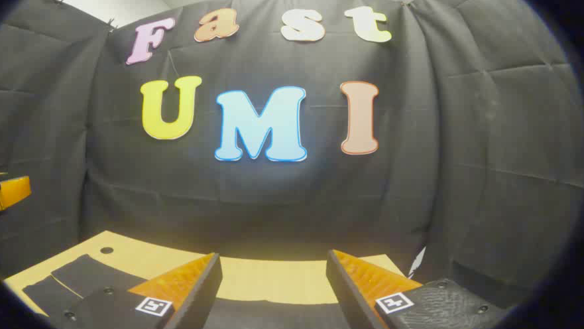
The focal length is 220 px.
[request] For this image, determine the depth of the surface at (270, 170). (in millimetres)
[reply] 727
[request] The surface at (164, 138) and the surface at (259, 134): distance? (in millimetres)
[reply] 399
[request] Depth of the surface at (259, 134) from the viewer? (in millimetres)
[reply] 721
[request] Tell me how far into the scene the surface at (379, 236) sits, measured from the camera. (in millimetres)
[reply] 783
